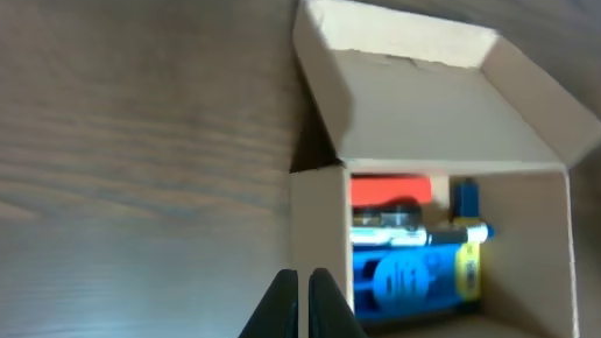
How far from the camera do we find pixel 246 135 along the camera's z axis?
0.30 metres

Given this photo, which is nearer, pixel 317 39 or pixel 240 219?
pixel 317 39

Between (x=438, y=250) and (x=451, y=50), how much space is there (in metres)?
0.18

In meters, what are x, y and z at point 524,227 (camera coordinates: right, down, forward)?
(0.188, 0.049, 0.316)

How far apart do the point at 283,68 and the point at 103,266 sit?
0.20 metres

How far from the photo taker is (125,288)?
0.864ft

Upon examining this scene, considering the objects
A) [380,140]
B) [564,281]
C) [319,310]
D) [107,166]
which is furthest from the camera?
[564,281]

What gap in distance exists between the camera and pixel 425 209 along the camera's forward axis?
0.36 metres

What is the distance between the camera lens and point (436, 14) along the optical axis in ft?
1.22

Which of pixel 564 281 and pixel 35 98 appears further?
pixel 564 281

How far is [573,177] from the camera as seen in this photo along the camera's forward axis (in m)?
0.43

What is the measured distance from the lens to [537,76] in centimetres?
31.4

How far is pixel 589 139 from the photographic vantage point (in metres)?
0.28

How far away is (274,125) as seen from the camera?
30.7 centimetres

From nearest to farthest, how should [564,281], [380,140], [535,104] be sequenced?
[380,140] → [564,281] → [535,104]

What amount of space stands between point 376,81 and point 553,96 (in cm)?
14.4

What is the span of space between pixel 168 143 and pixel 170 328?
0.13 meters

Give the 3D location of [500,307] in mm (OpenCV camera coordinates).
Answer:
(177, 122, 337)

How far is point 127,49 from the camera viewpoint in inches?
10.59

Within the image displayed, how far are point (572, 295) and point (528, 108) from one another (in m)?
0.15

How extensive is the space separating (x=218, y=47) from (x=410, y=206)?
20.1 centimetres

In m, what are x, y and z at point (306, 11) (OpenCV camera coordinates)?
(0.005, -0.121, 0.284)

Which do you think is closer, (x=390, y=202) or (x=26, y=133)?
(x=26, y=133)
